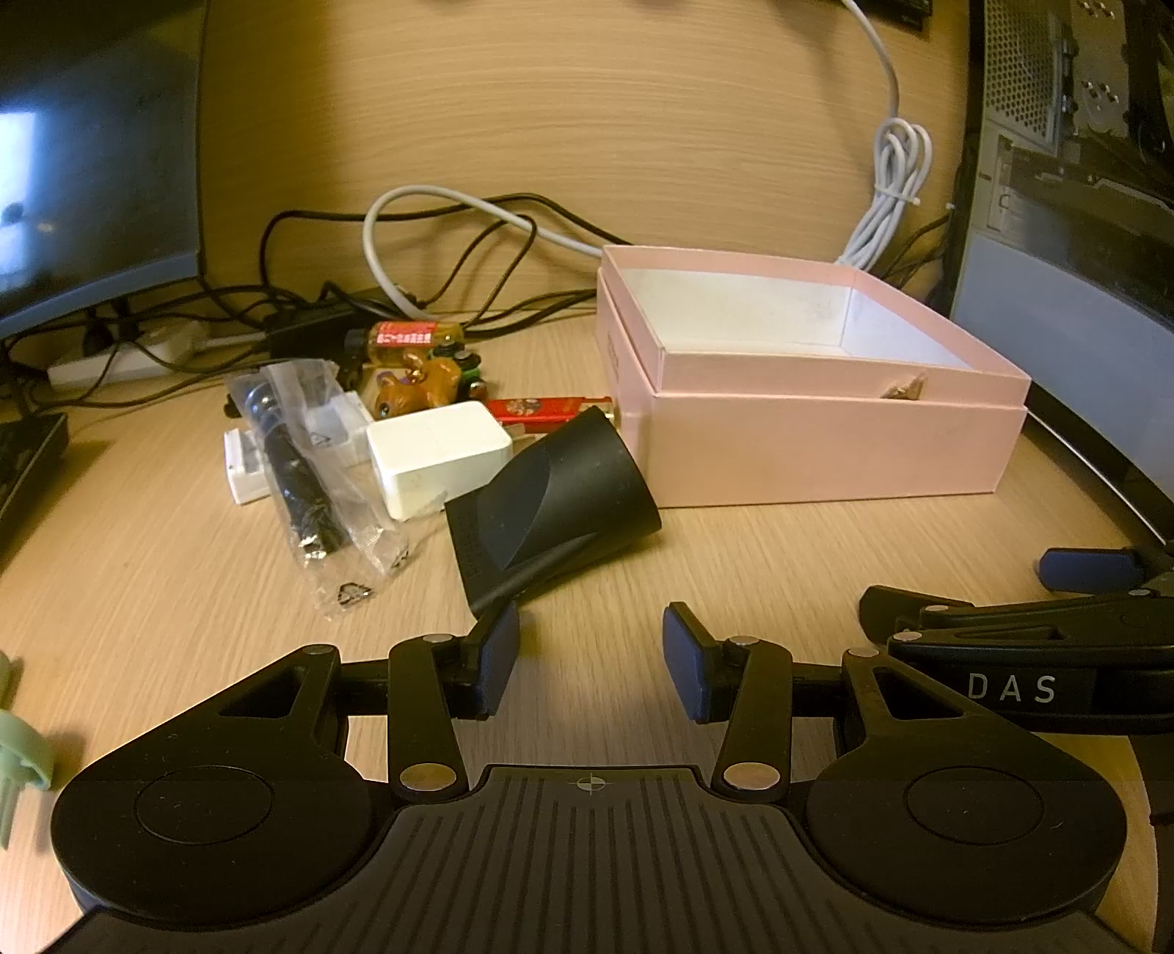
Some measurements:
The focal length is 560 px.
In the frame, is the pink box @ (x=752, y=372) to the right or to the left of the white charger @ (x=434, y=455)?
[A] right
[B] left
[A] right
With the gripper camera view in mind, would the white charger @ (x=434, y=455) be narrower than 4 inches?
[A] No
[B] Yes
[B] Yes
